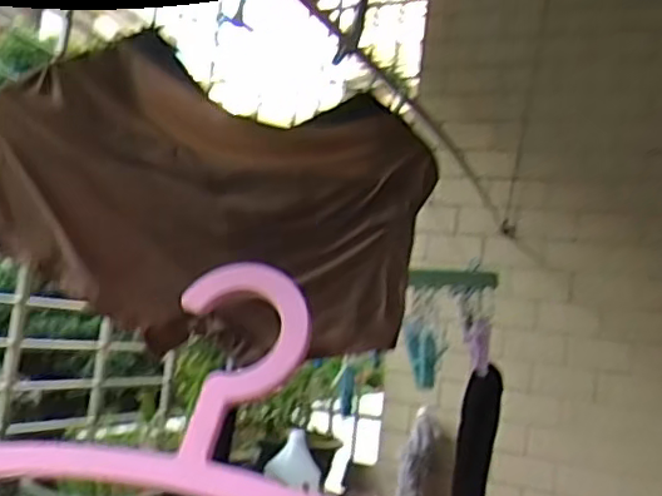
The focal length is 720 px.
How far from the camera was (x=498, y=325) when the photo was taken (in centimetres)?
237.9

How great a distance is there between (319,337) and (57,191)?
24.6 centimetres

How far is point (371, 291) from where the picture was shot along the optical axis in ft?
2.066

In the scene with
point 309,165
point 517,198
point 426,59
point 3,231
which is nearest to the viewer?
point 3,231

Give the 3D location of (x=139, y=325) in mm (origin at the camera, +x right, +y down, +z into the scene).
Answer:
(-150, 60, 563)

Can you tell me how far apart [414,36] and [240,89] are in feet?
2.079

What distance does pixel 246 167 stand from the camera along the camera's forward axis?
0.598 metres

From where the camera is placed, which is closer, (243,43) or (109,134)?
(109,134)

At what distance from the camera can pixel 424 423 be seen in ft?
7.571

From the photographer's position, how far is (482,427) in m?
0.864

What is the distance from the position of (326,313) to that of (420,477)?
6.154 feet

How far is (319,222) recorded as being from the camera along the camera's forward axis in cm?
62.2

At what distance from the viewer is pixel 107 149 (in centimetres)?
57.8

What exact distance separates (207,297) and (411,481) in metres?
2.016

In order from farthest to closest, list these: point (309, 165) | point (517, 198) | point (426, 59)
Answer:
point (426, 59)
point (517, 198)
point (309, 165)

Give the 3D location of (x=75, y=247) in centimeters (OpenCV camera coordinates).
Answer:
(-20.2, 0.0, 56.7)

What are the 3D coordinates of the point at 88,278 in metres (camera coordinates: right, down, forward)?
(-0.190, 0.024, 0.562)

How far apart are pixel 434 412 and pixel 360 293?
1.826 meters

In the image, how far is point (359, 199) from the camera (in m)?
0.641

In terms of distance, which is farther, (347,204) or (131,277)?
(347,204)

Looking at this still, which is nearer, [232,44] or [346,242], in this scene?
[346,242]

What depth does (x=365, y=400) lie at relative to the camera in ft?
8.305

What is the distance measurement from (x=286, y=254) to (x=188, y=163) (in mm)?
111
